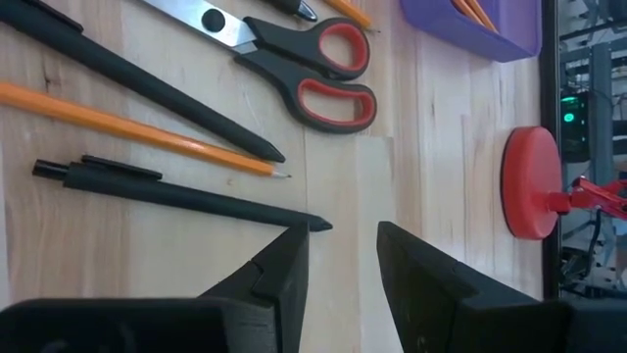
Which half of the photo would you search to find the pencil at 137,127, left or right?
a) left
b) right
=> a) left
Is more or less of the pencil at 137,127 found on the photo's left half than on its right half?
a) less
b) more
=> b) more
